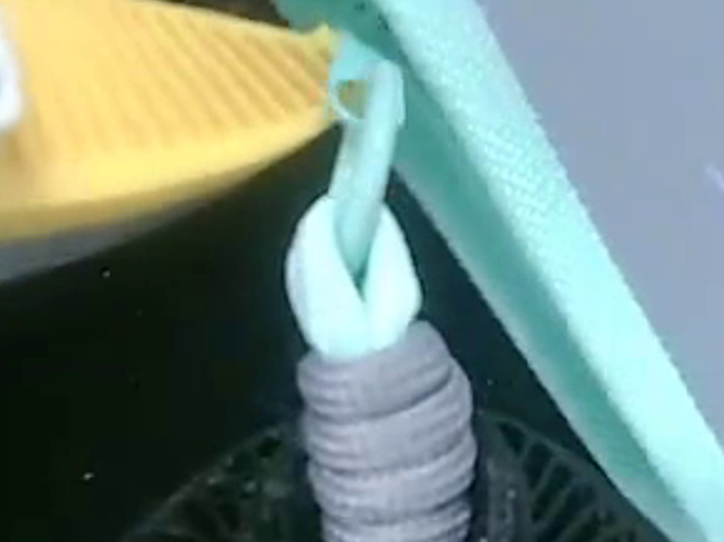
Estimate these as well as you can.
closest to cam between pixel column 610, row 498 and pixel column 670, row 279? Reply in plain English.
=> Of the two, pixel column 610, row 498 and pixel column 670, row 279, the one nearest the camera is pixel column 610, row 498.
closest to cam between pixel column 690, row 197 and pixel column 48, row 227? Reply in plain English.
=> Of the two, pixel column 690, row 197 and pixel column 48, row 227, the one nearest the camera is pixel column 48, row 227.
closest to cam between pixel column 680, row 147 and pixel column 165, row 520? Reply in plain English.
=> Of the two, pixel column 680, row 147 and pixel column 165, row 520, the one nearest the camera is pixel column 165, row 520.
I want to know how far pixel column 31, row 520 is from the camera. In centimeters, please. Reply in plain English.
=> The estimated depth of pixel column 31, row 520 from the camera is 19.5 centimetres.
